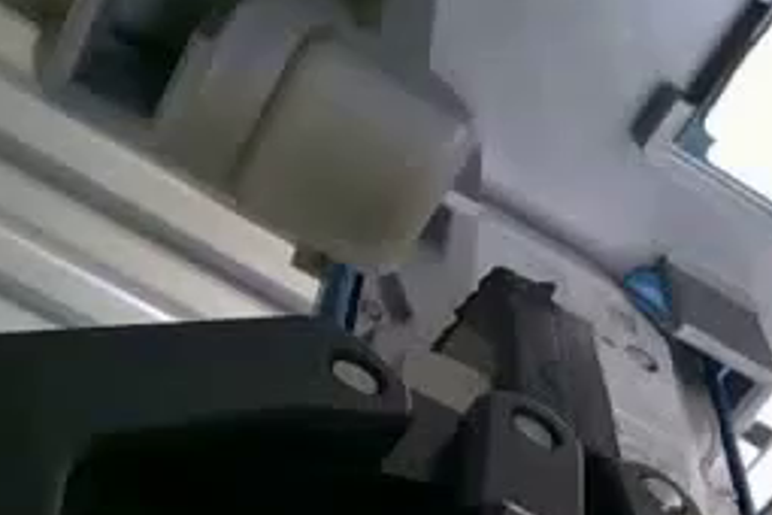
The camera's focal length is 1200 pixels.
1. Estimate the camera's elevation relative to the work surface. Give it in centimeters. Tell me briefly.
The lens's height over the work surface is 31.3 centimeters.
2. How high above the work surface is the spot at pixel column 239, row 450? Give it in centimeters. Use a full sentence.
The spot at pixel column 239, row 450 is 23.5 centimeters above the work surface.
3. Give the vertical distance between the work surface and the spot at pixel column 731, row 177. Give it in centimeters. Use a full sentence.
The spot at pixel column 731, row 177 is 1.9 centimeters above the work surface.
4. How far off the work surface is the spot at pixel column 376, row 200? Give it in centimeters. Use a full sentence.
Measured up from the work surface, the spot at pixel column 376, row 200 is at 14.5 centimeters.
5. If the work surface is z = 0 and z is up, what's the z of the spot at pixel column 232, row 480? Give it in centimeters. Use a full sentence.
The spot at pixel column 232, row 480 is 23.5 centimeters above the work surface.
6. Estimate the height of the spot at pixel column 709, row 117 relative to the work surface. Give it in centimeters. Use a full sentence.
The spot at pixel column 709, row 117 is 2.1 centimeters above the work surface.
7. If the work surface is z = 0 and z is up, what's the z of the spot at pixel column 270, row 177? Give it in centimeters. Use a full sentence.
Relative to the work surface, the height of the spot at pixel column 270, row 177 is 14.4 centimeters.
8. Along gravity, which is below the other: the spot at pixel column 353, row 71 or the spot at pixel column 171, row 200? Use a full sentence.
Of the spot at pixel column 353, row 71 and the spot at pixel column 171, row 200, the spot at pixel column 171, row 200 is lower.
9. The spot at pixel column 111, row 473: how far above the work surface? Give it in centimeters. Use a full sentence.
Measured up from the work surface, the spot at pixel column 111, row 473 is at 24.2 centimeters.
